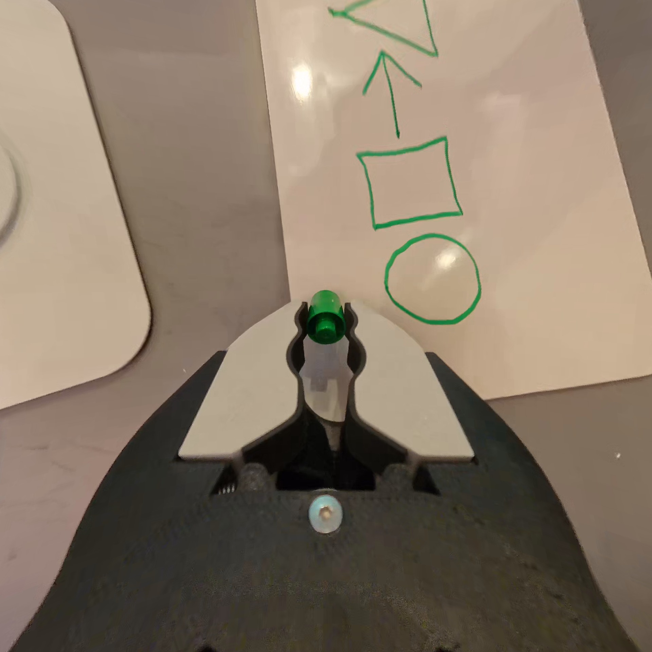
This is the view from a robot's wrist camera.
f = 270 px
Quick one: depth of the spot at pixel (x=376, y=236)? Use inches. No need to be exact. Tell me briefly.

Relative to the camera, the spot at pixel (x=376, y=236) sits at a depth of 6 inches.

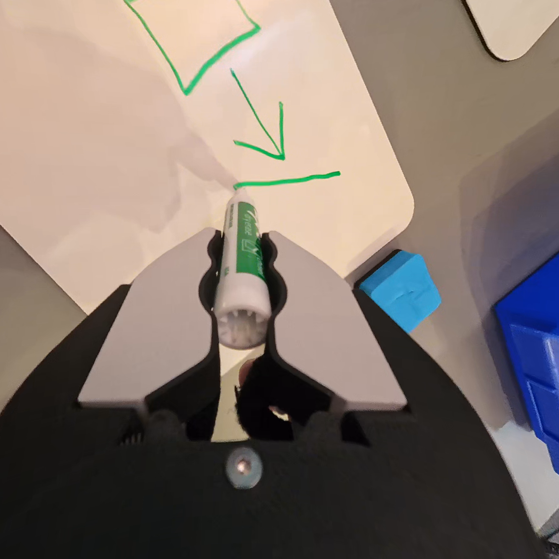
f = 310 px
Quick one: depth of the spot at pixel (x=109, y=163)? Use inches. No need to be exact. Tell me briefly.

Relative to the camera, the spot at pixel (x=109, y=163) sits at a depth of 6 inches.

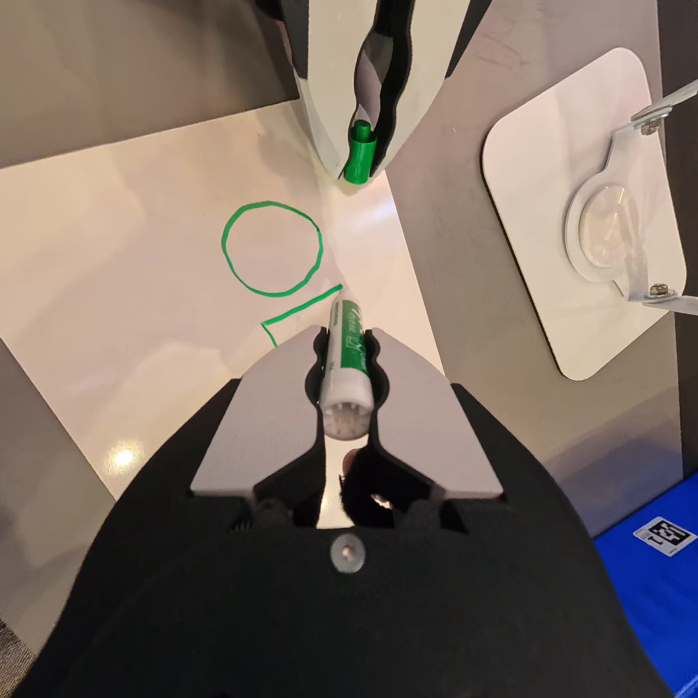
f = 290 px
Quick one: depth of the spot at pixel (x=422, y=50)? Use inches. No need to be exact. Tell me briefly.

Relative to the camera, the spot at pixel (x=422, y=50) sits at a depth of 5 inches.

